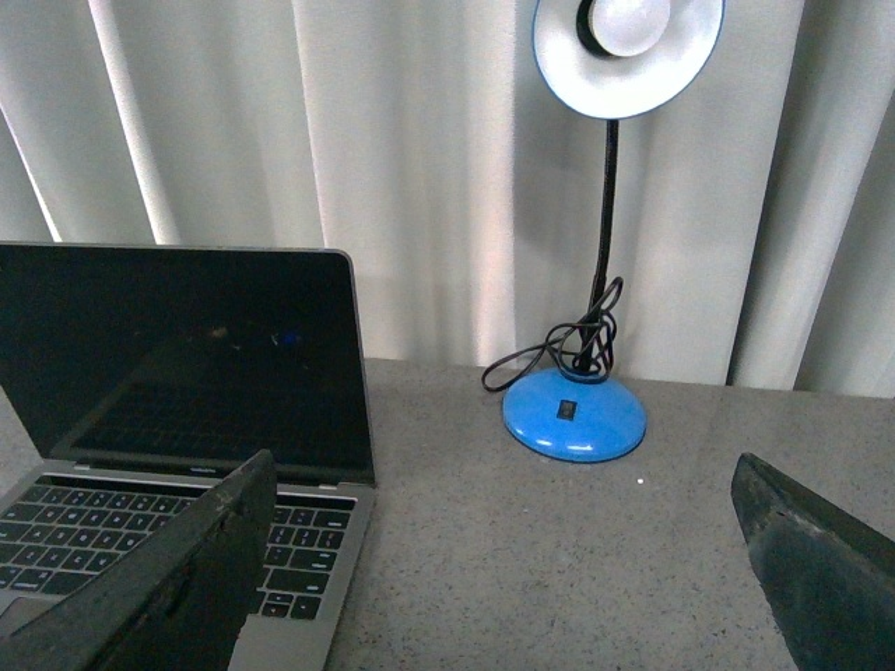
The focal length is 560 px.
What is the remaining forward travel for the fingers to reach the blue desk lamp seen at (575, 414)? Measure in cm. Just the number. 33.8
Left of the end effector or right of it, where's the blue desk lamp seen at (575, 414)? right
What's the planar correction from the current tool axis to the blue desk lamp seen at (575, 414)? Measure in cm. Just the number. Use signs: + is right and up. 10.8, -24.6
